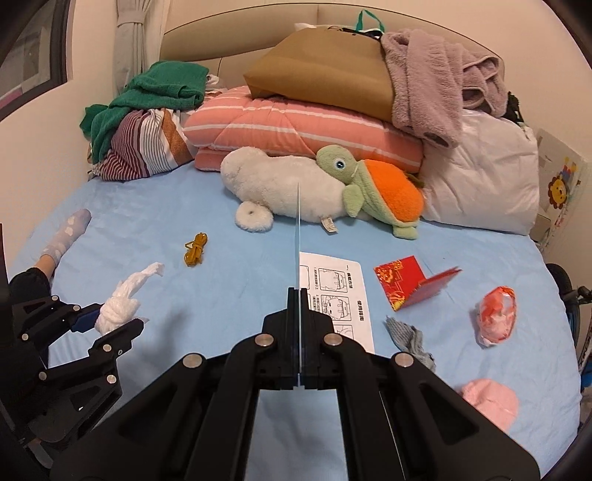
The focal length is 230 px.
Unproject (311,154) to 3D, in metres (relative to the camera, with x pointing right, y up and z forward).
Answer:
(0.035, 0.187, 0.482)

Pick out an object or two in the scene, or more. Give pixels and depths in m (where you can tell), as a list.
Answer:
- pink sock ball (490,402)
- red-and-white wrapper (496,318)
- grey rag (409,339): 0.258 m
- red envelope (403,285): 0.337 m
- folded pink quilt (296,130): 0.465 m
- white instruction sheet (342,292)

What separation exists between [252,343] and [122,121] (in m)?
0.802

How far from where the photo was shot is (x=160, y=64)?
596mm

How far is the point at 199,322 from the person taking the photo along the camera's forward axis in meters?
0.284

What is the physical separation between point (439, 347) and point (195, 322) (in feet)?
1.163

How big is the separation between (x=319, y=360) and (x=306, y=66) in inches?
21.83

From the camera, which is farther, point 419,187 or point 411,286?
point 419,187

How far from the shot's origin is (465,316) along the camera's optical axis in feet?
0.950

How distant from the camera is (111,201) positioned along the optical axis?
520mm

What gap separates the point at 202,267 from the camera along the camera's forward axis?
0.357m

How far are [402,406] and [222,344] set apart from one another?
262mm

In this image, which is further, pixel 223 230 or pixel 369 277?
pixel 223 230

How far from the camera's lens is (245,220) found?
42.1cm

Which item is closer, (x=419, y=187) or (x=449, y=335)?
(x=449, y=335)

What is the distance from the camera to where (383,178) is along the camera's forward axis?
1.340 feet

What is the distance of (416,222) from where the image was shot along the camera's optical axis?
0.439 metres

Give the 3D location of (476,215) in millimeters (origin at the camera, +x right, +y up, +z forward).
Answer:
(429, 54, 415)
